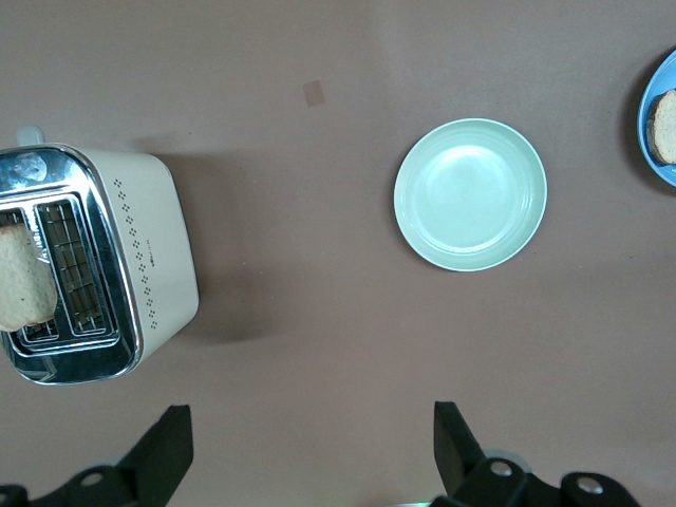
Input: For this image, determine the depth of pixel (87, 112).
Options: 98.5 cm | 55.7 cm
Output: 55.7 cm
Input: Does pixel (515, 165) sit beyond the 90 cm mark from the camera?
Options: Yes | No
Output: No
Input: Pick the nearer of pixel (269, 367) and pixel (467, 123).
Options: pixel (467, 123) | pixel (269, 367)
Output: pixel (467, 123)
